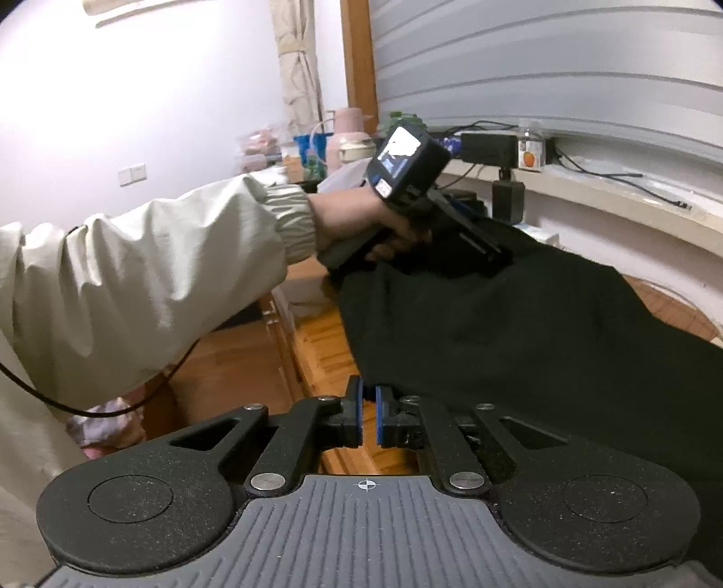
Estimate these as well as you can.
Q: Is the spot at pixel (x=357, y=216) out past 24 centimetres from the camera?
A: yes
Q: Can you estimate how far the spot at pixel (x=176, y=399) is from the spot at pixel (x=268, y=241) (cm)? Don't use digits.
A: one hundred thirty-five centimetres
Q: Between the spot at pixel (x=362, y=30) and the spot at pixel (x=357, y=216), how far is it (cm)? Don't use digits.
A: one hundred four centimetres
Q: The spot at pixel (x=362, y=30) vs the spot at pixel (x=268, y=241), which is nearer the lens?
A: the spot at pixel (x=268, y=241)
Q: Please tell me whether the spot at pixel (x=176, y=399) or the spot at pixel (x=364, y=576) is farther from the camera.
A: the spot at pixel (x=176, y=399)
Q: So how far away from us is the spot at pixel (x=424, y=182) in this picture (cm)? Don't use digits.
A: thirty centimetres
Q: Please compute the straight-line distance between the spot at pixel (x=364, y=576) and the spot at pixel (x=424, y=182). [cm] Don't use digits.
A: thirty-one centimetres
